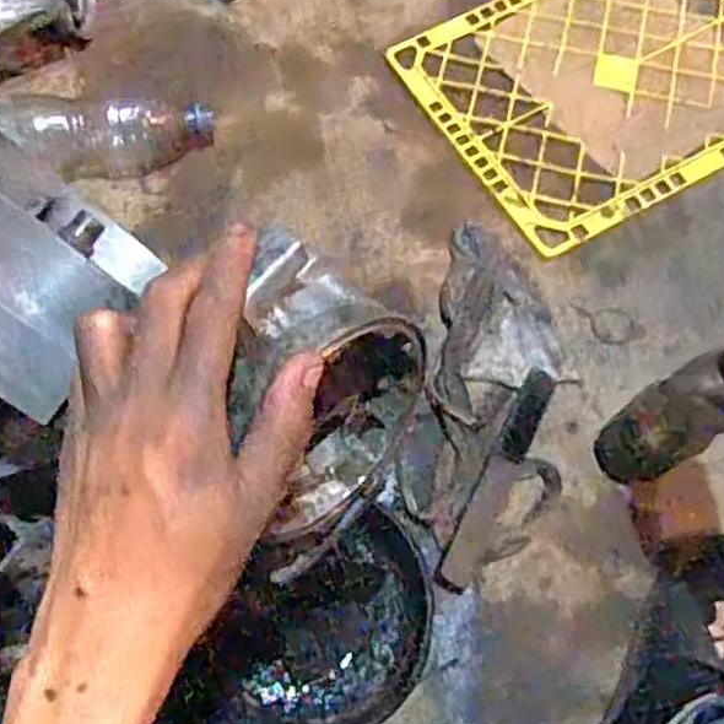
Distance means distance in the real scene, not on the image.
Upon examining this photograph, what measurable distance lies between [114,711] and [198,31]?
893 millimetres

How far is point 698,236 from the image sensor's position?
0.900 m

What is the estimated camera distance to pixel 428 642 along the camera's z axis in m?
0.712

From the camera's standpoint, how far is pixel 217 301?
0.935 feet

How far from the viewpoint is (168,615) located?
26.1 cm

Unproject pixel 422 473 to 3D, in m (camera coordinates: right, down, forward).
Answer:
(0.055, 0.102, 0.753)

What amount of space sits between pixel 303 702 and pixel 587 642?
253 millimetres

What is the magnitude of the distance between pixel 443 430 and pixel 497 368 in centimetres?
8.7

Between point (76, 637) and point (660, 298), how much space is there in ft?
2.465

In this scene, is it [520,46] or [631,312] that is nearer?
[631,312]

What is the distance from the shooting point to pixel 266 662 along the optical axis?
67.4cm

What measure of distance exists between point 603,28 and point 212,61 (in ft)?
1.513

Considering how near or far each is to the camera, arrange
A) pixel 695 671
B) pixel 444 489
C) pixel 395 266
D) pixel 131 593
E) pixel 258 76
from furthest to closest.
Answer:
pixel 258 76 > pixel 395 266 > pixel 444 489 > pixel 695 671 > pixel 131 593

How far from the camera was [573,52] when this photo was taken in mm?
968

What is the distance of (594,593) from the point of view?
74.5 cm

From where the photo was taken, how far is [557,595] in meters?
0.740

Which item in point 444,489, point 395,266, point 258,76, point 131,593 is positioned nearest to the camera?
point 131,593

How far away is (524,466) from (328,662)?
253 millimetres

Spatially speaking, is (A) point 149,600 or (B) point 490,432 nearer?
(A) point 149,600

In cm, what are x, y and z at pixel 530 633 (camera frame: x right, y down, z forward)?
(14.7, 23.9, 72.5)

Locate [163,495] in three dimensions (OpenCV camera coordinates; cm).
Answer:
(-6.6, 4.4, 26.6)

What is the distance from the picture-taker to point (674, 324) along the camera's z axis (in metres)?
0.860

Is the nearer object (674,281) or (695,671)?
(695,671)
